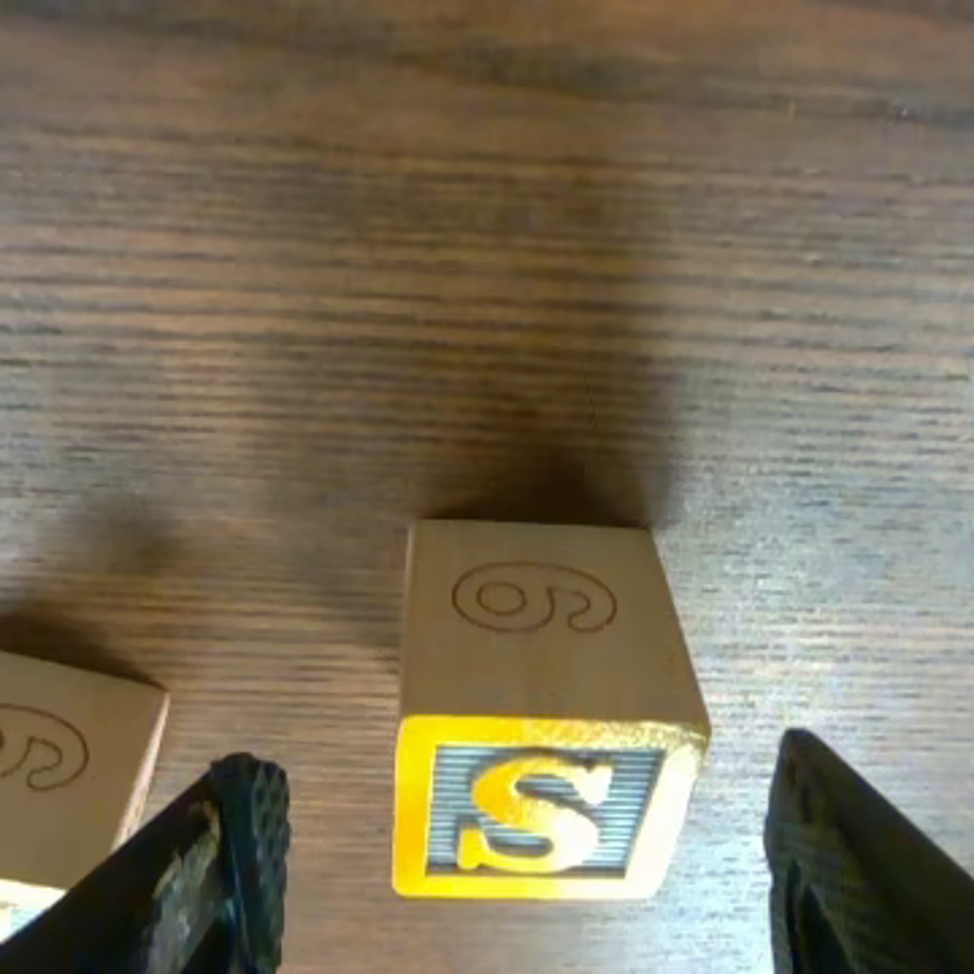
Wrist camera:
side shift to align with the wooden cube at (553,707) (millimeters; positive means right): 7
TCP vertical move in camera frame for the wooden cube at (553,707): up
